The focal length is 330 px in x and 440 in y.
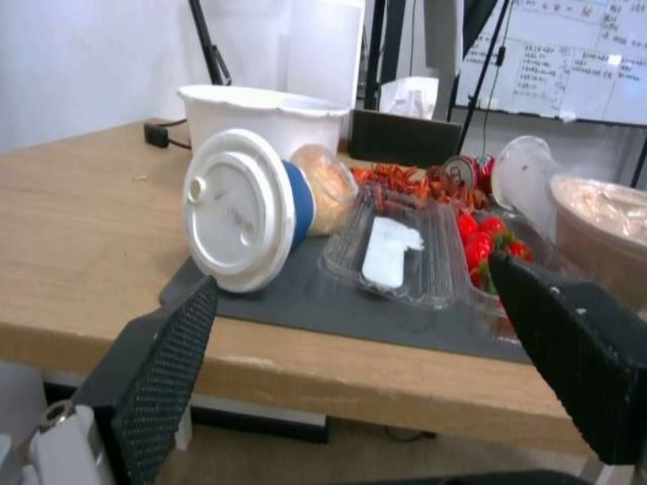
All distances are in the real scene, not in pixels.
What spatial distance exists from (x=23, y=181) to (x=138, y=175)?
0.12 metres

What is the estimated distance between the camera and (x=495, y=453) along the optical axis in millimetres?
1097

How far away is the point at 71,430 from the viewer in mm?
62

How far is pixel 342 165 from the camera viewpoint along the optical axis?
1.121 ft

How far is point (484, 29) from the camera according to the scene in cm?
223.5

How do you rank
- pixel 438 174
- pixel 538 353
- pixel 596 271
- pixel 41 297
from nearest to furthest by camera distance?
pixel 538 353, pixel 41 297, pixel 596 271, pixel 438 174

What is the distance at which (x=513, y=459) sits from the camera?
42.85 inches

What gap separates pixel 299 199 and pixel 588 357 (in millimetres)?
231

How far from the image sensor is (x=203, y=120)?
0.36 meters

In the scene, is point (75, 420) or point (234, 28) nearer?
point (75, 420)

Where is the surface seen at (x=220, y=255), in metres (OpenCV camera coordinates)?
(-0.071, 0.003, 0.223)

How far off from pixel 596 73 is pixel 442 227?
9.432ft

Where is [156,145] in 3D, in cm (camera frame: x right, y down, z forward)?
(-29.5, -13.7, 57.0)

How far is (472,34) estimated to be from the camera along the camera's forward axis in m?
1.18

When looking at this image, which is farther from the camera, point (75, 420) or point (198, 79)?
point (198, 79)

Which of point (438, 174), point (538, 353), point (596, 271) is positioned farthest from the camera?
point (438, 174)

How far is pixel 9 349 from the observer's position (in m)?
0.19

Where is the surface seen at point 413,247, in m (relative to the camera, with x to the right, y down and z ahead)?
(0.084, -0.001, 0.312)

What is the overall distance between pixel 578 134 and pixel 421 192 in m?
3.10

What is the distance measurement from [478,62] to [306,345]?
258.9 centimetres

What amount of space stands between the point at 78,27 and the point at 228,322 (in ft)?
2.74

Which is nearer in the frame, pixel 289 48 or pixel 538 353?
pixel 538 353

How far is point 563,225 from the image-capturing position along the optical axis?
28.4cm
